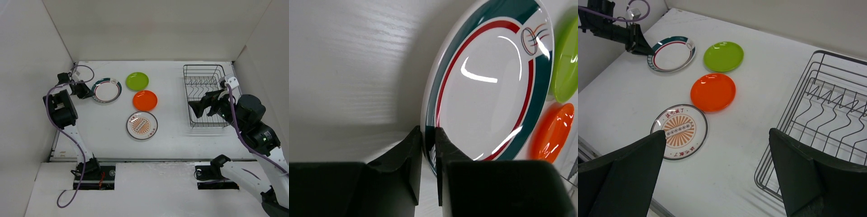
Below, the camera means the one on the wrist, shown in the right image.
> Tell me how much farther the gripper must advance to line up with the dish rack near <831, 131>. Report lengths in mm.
182
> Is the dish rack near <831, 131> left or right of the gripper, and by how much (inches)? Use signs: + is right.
11.8
